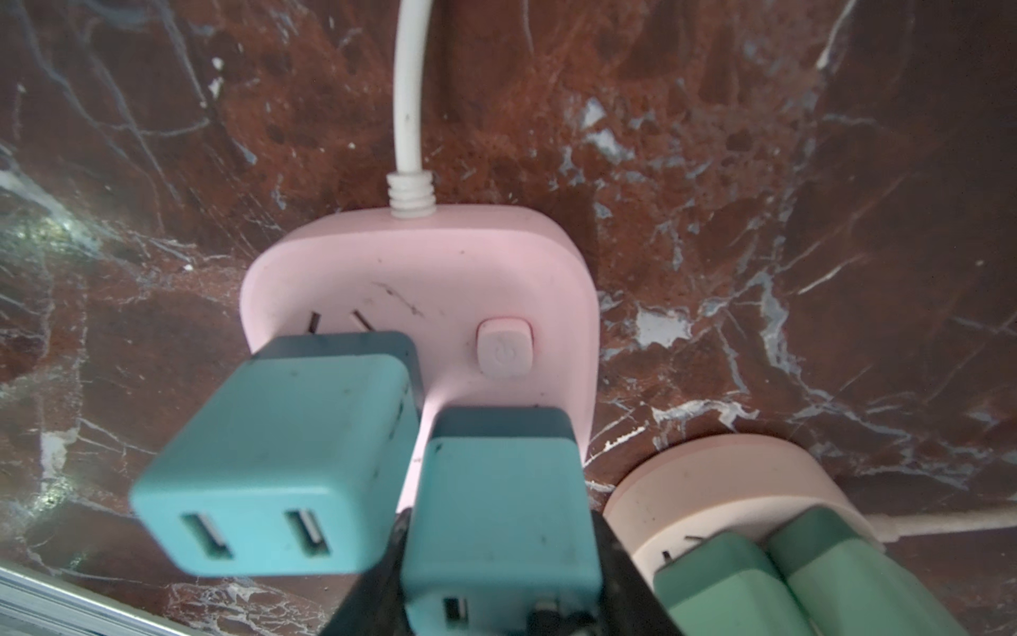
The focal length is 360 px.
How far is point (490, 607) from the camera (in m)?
0.07
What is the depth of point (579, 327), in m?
0.09
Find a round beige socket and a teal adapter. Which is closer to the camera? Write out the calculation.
Round beige socket: pixel (736, 482), depth ≈ 13.1 cm
Teal adapter: pixel (499, 557), depth ≈ 7.0 cm
Depths: 7.0 < 13.1
Closer: teal adapter
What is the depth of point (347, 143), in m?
0.10
